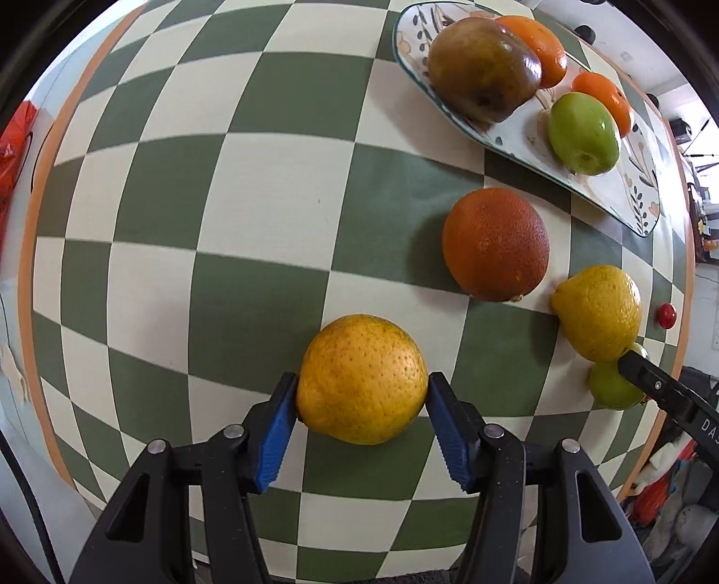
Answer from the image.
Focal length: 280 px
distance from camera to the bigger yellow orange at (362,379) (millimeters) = 86
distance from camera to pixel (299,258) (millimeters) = 142
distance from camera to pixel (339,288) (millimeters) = 146
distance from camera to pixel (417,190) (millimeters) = 143
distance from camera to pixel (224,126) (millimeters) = 130
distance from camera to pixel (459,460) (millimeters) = 66
